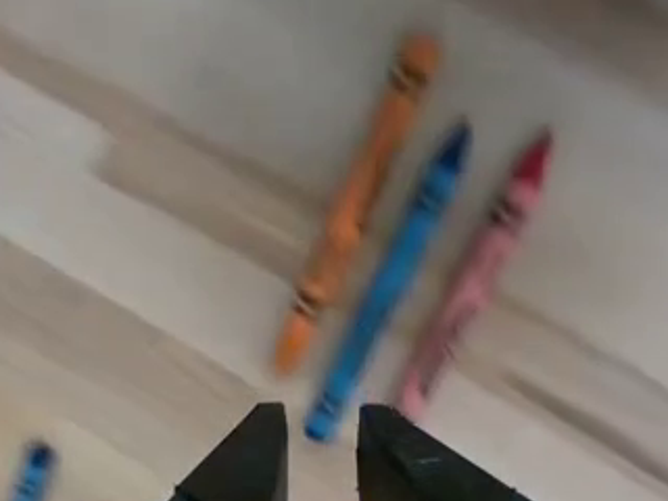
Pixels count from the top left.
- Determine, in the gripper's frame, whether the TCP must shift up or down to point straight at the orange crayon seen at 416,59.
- In gripper coordinates, the vertical direction toward the orange crayon seen at 416,59 is up.
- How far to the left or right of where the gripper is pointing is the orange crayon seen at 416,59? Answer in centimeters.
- 2.4 cm to the right or so.
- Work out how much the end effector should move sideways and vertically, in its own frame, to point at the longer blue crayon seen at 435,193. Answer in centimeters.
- The gripper should go 3.0 cm to the right and 2.7 cm up.
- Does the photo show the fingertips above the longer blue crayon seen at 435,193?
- No.
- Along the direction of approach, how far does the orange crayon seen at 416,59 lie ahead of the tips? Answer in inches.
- Something like 3.0 in.
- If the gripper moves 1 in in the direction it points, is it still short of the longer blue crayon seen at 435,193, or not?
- Yes.
